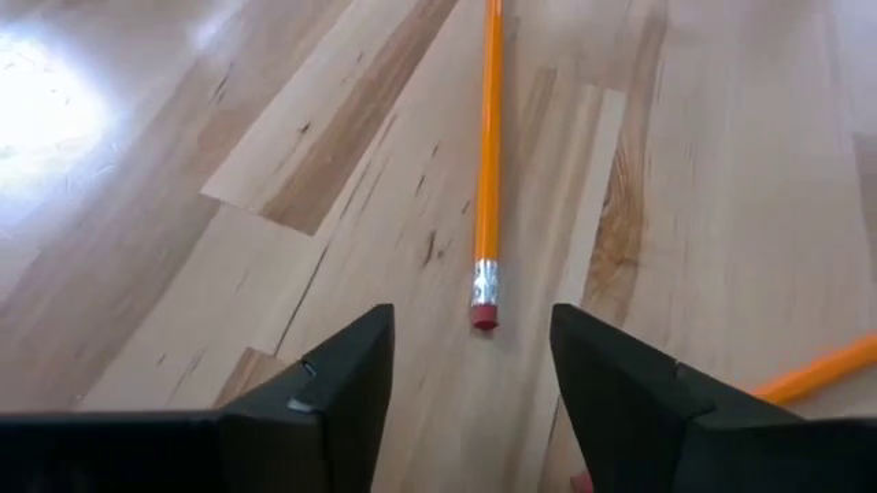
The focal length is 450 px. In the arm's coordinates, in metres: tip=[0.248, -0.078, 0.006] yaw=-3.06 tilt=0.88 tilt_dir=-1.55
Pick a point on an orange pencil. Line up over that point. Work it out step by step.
Orange pencil: pixel (485, 282)
Spot straight below the gripper: (473, 349)
Gap right in the picture: about 0.005 m
Gap up in the picture: about 0.020 m
Picture right, in the arm's axes = (cos(yaw), sin(yaw)) = (cos(-3.06), sin(-3.06)) = (-0.997, -0.082)
Picture up, in the arm's axes = (-sin(yaw), cos(yaw)) = (0.082, -0.997)
Move = gap right * picture right + gap up * picture up = 0.005 * (-0.997, -0.082) + 0.020 * (0.082, -0.997) = (-0.003, -0.020) m
New position = tip + move = (0.248, -0.078) + (-0.003, -0.020) = (0.245, -0.098) m
Length of the move = sqrt((-0.003)^2 + (-0.020)^2) = 0.02022 m
Lined up already (within 0.02 m)? 0.02022 >= 0.02, so no
